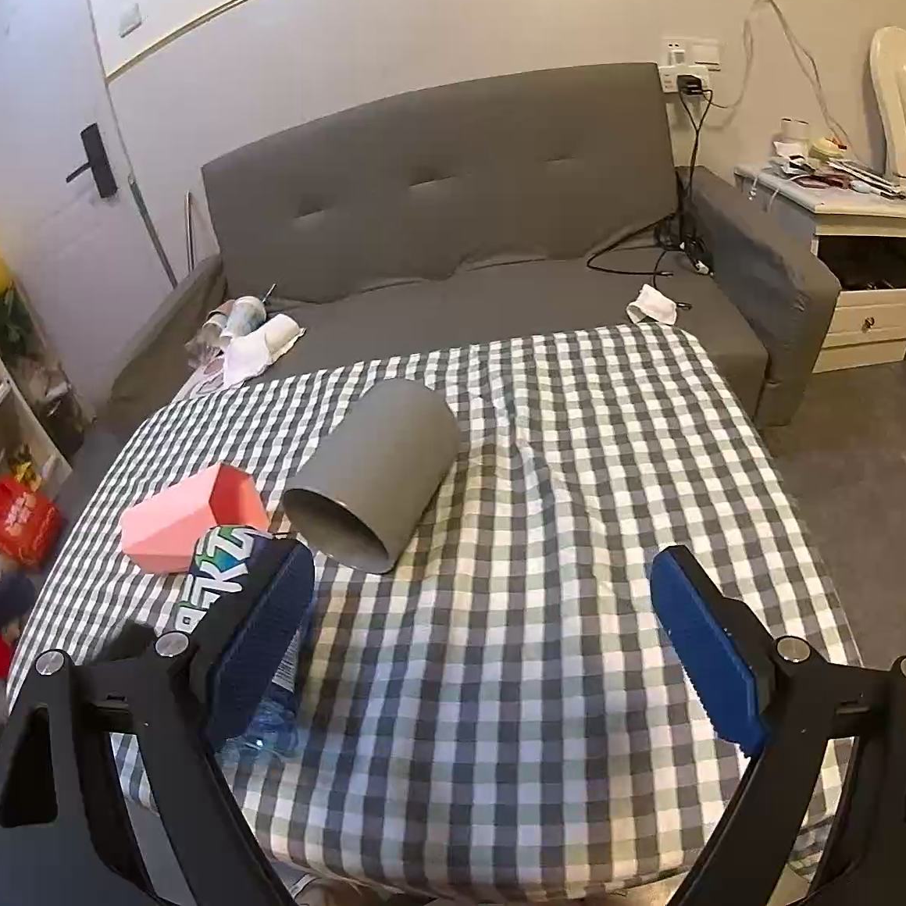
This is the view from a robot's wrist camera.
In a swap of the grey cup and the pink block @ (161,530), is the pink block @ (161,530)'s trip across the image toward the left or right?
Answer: Right.
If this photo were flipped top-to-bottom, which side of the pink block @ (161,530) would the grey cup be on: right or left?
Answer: Right.
